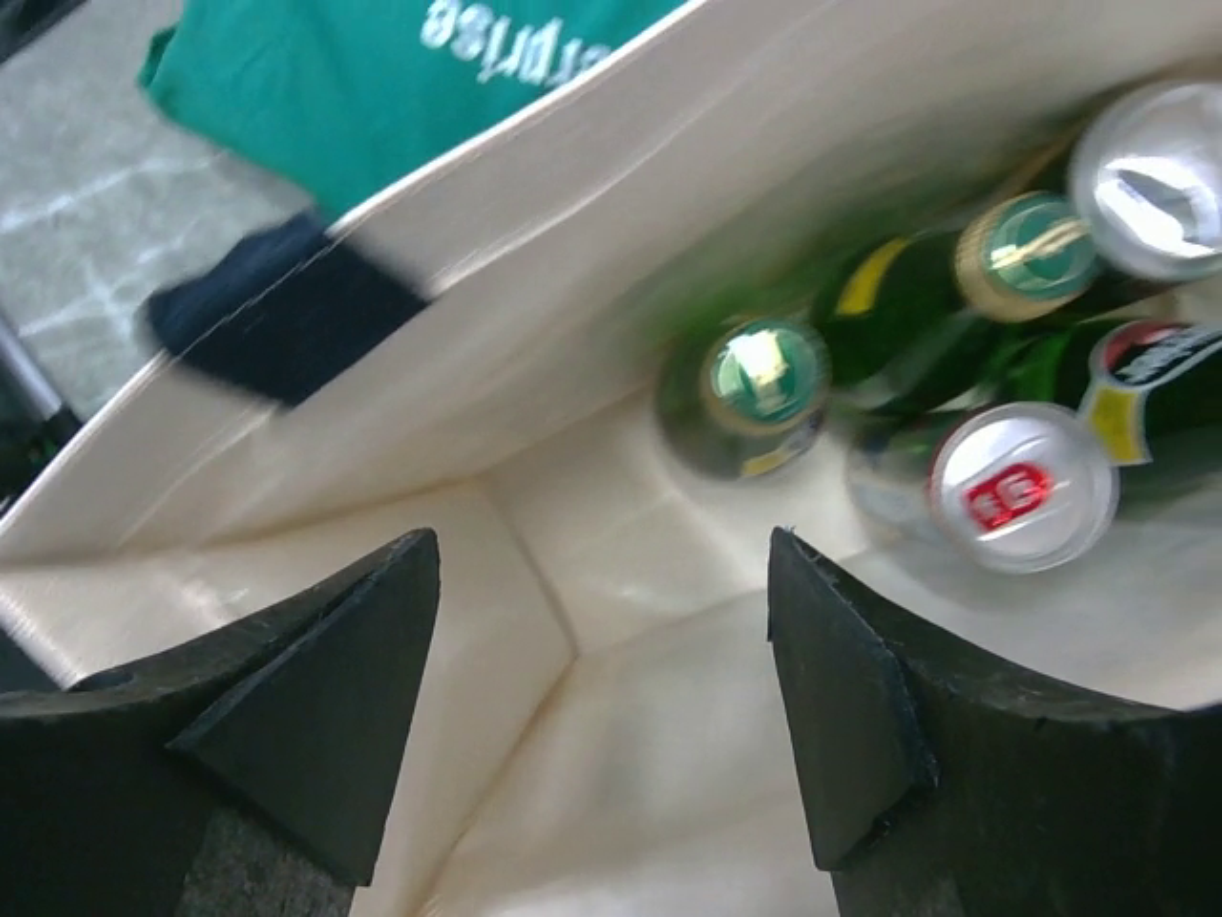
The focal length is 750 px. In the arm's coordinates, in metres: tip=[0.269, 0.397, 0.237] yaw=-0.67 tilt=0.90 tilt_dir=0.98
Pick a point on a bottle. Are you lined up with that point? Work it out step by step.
Bottle: at (919, 310)
Spot straight below the gripper: (665, 499)
Gap right in the image ≈ 0.086 m
Gap up in the image ≈ 0.063 m
Image right, in the arm's axes = (cos(yaw), sin(yaw)) = (cos(-0.67), sin(-0.67)) = (0.784, -0.621)
Image up, in the arm's axes = (-sin(yaw), cos(yaw)) = (0.621, 0.784)
Move = gap right · image right + gap up · image up = 0.086 · (0.784, -0.621) + 0.063 · (0.621, 0.784) = (0.107, -0.004) m
New position = tip + move = (0.269, 0.397) + (0.107, -0.004) = (0.376, 0.393) m
Distance to move = √(0.107² + (-0.004)²) = 0.107 m
Lined up (within 0.02 m)? 0.107 ≥ 0.02, so no
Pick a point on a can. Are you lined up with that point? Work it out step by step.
Can: at (1012, 482)
Spot straight below the gripper: (665, 499)
Gap right in the image ≈ 0.114 m
Gap up in the image ≈ 0.011 m
Image right, in the arm's axes = (cos(yaw), sin(yaw)) = (cos(-0.67), sin(-0.67)) = (0.784, -0.621)
Image up, in the arm's axes = (-sin(yaw), cos(yaw)) = (0.621, 0.784)
Move = gap right · image right + gap up · image up = 0.114 · (0.784, -0.621) + 0.011 · (0.621, 0.784) = (0.096, -0.062) m
New position = tip + move = (0.269, 0.397) + (0.096, -0.062) = (0.365, 0.335) m
Distance to move = √(0.096² + (-0.062)²) = 0.114 m
Lined up (within 0.02 m)? 0.114 ≥ 0.02, so no
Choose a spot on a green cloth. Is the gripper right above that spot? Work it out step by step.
Green cloth: at (340, 94)
Spot straight below the gripper: (665, 499)
Gap right in the image ≈ -0.139 m
Gap up in the image ≈ 0.179 m
Image right, in the arm's axes = (cos(yaw), sin(yaw)) = (cos(-0.67), sin(-0.67)) = (0.784, -0.621)
Image up, in the arm's axes = (-sin(yaw), cos(yaw)) = (0.621, 0.784)
Move = gap right · image right + gap up · image up = -0.139 · (0.784, -0.621) + 0.179 · (0.621, 0.784) = (0.002, 0.227) m
New position = tip + move = (0.269, 0.397) + (0.002, 0.227) = (0.271, 0.624) m
Distance to move = √(0.002² + 0.227²) = 0.227 m
Lined up (within 0.02 m)? 0.227 ≥ 0.02, so no
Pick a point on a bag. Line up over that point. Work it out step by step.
Bag: at (600, 759)
Spot straight below the gripper: (665, 499)
Gap right in the image ≈ -0.014 m
Gap up in the image ≈ -0.081 m
Image right, in the arm's axes = (cos(yaw), sin(yaw)) = (cos(-0.67), sin(-0.67)) = (0.784, -0.621)
Image up, in the arm's axes = (-sin(yaw), cos(yaw)) = (0.621, 0.784)
Move = gap right · image right + gap up · image up = -0.014 · (0.784, -0.621) + (-0.081) · (0.621, 0.784) = (-0.061, -0.055) m
New position = tip + move = (0.269, 0.397) + (-0.061, -0.055) = (0.208, 0.342) m
Distance to move = √((-0.061)² + (-0.055)²) = 0.082 m
Lined up before the move (within 0.02 m)? 0.082 ≥ 0.02, so no
